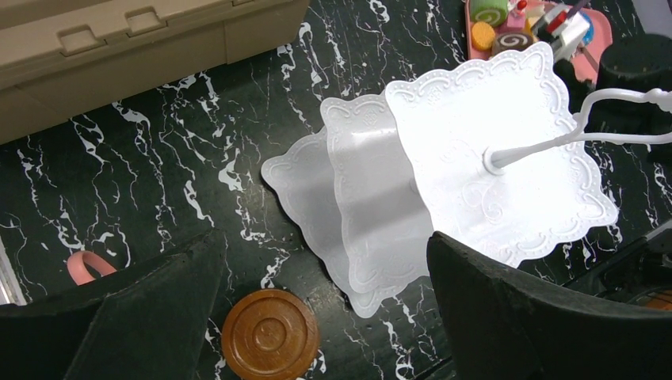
Input: How distant is the surface at (502, 177) from the surface at (428, 313)?
Output: 12.3 in.
Input: Camera-to-surface at (445, 195) range?
Output: 9.0 in.
Input: Let me check the distance from the surface at (518, 226) to the surface at (234, 47).
Output: 14.4 in.
Input: how far away is the surface at (518, 226) from the camera in this shot
Output: 9.4 in.
Input: Is the camera closer to the surface at (428, 313) than to the surface at (234, 47)? (Y/N)
Output: N.
Input: How far does the camera sit from the surface at (471, 243)?
Output: 9.0 in.
